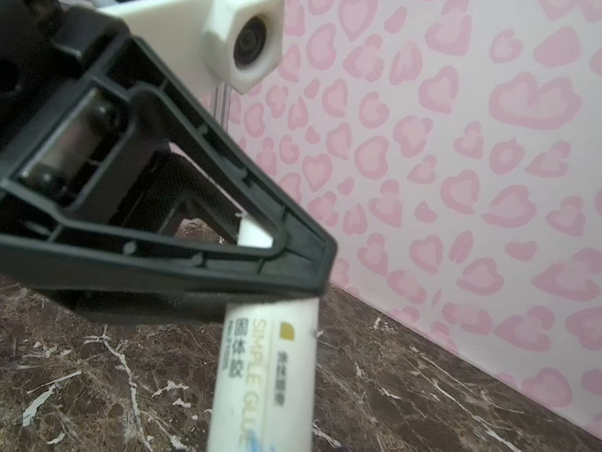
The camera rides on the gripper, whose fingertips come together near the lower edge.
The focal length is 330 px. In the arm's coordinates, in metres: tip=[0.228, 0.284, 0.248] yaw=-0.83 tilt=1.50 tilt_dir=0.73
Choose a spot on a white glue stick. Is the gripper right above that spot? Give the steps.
White glue stick: at (263, 396)
Spot straight below the gripper: (255, 441)
Error right in the picture ≈ -0.002 m
Error up in the picture ≈ -0.004 m
Picture right, in the arm's axes = (cos(yaw), sin(yaw)) = (cos(-0.83), sin(-0.83)) = (0.675, -0.738)
Picture up, in the arm's axes = (-sin(yaw), cos(yaw)) = (0.738, 0.675)
Move = error right * picture right + error up * picture up = -0.002 * (0.675, -0.738) + (-0.004) * (0.738, 0.675) = (-0.004, -0.001) m
Goal = tip + move = (0.228, 0.284) + (-0.004, -0.001) = (0.224, 0.283) m
Distance to move = sqrt((-0.004)^2 + (-0.001)^2) = 0.004 m
Lined up (within 0.02 m)? 0.004 < 0.02, so yes
